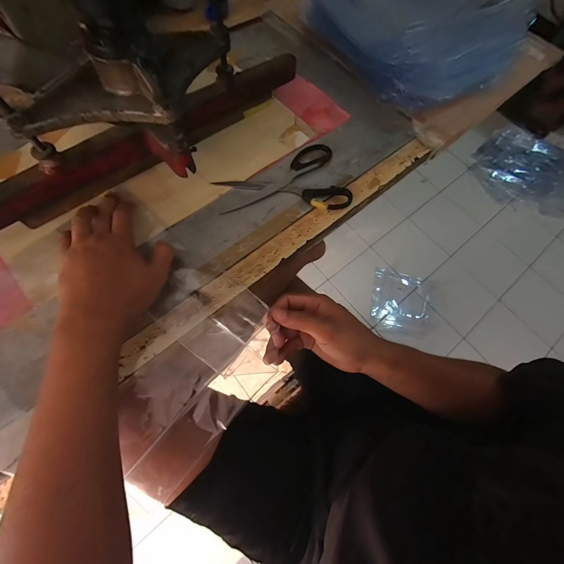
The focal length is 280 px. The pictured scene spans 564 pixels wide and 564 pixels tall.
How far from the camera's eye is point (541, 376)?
35.7 cm

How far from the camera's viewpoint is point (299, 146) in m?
0.436

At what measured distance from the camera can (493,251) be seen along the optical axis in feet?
5.140

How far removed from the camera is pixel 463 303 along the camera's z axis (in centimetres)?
140.2

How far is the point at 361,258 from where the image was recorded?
4.680 ft

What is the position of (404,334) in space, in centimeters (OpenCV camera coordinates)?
(57.4, 24.6, 130.9)

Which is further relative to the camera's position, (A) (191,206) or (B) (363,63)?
(B) (363,63)

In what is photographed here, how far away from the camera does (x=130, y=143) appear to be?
345 millimetres

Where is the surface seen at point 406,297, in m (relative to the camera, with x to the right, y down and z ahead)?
(0.612, 0.077, 1.372)

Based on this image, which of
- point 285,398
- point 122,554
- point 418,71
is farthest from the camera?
point 285,398

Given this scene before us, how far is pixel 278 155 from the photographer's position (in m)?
0.429

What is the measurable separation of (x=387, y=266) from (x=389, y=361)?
1.174 meters

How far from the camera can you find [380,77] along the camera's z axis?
1.513 ft

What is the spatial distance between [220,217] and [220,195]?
1.43 inches

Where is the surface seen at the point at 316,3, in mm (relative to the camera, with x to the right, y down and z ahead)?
(62, -500, 500)

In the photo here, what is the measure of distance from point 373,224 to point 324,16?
3.515 ft

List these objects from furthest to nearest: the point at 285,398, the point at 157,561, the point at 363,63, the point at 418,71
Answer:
the point at 157,561, the point at 285,398, the point at 363,63, the point at 418,71

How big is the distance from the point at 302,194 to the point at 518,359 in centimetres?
148.5

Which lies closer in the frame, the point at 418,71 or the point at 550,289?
the point at 418,71

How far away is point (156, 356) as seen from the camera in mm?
308

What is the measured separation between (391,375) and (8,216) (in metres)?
0.481

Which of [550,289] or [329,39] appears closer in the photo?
[329,39]

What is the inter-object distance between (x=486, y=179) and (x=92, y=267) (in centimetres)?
216.0
